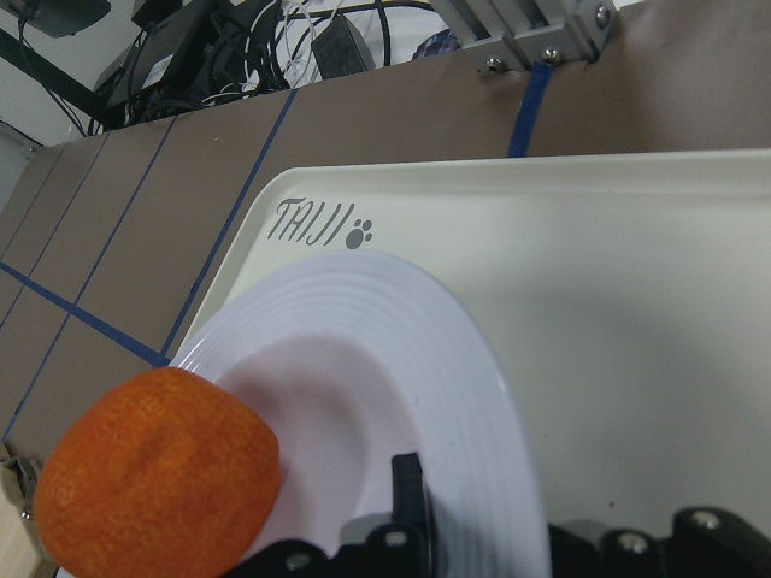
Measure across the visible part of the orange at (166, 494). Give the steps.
Real size ~ 6.1 cm
Endpoints: (69, 429), (247, 548)
Size in the image = sqrt((247 - 69)**2 + (548 - 429)**2) = 214 px
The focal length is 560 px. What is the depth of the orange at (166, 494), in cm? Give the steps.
Depth = focal length * real size / size in the image = 560 * 6.1 / 214 = 16.0 cm
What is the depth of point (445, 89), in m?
0.313
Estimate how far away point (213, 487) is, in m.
0.153
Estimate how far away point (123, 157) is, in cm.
68.9
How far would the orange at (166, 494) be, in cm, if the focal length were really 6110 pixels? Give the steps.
Depth = focal length * real size / size in the image = 6110 * 6.1 / 214 = 174.2 cm
